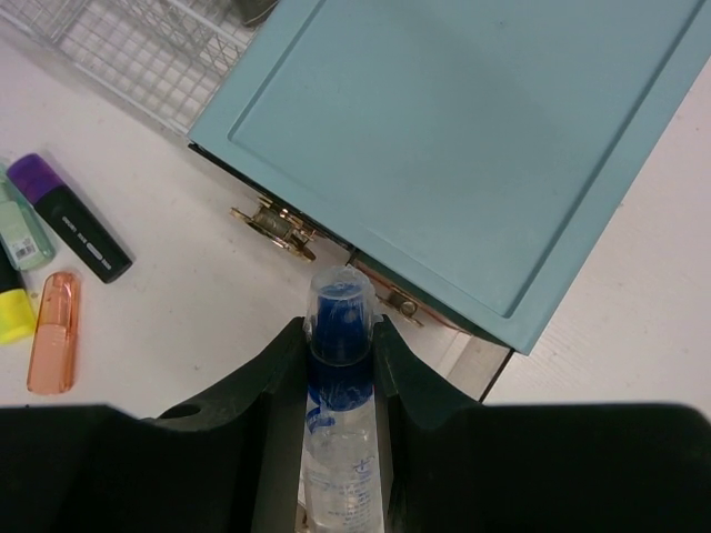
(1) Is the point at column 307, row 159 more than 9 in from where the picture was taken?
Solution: nope
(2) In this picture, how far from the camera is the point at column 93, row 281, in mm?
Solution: Approximately 316 mm.
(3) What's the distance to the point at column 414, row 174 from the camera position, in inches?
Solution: Around 6.9 in.
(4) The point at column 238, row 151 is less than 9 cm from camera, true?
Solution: nope
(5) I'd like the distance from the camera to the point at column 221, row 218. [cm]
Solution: I'd estimate 32.0 cm.
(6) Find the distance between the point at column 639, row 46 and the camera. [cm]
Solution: That's 18.1 cm.
